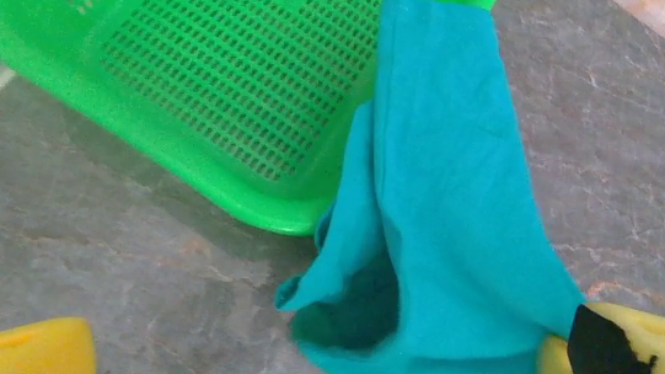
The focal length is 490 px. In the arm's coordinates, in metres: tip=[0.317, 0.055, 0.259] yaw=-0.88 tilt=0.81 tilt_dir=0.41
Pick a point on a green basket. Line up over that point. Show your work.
Green basket: pixel (243, 14)
Going straight down, the gripper lands at: (232, 314)
Offset right in the image: about -0.002 m
Offset up in the image: about 0.226 m
Image right, in the arm's axes = (cos(yaw), sin(yaw)) = (cos(-0.88), sin(-0.88)) = (0.637, -0.771)
Image up, in the arm's axes = (-sin(yaw), cos(yaw)) = (0.771, 0.637)
Move = offset right * image right + offset up * image up = -0.002 * (0.637, -0.771) + 0.226 * (0.771, 0.637) = (0.173, 0.146) m
Goal = tip + move = (0.317, 0.055) + (0.173, 0.146) = (0.490, 0.201) m
Distance to move = sqrt(0.173^2 + 0.146^2) = 0.226 m
Lined up before moving (within 0.02 m)? 0.226 >= 0.02, so no
